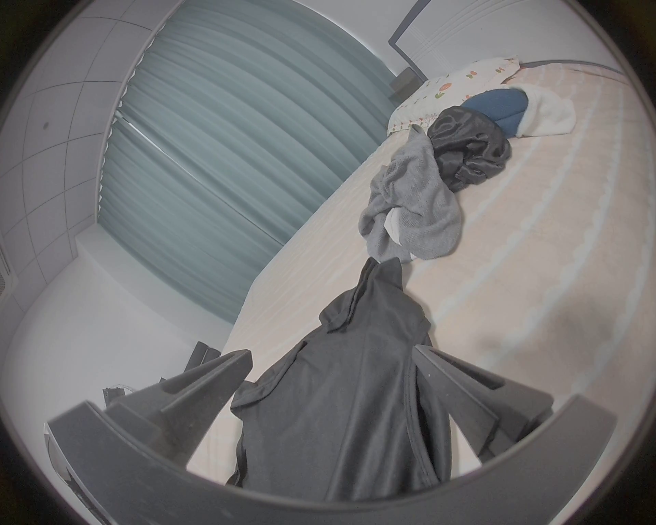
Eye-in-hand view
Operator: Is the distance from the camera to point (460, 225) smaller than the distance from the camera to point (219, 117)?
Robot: yep
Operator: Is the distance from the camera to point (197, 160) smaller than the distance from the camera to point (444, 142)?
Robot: nope
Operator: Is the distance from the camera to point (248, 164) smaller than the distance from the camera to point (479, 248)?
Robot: nope
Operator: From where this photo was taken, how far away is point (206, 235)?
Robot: 1.58 m
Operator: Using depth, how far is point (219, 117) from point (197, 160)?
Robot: 0.41 m
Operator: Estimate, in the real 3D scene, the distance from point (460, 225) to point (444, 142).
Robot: 0.16 m
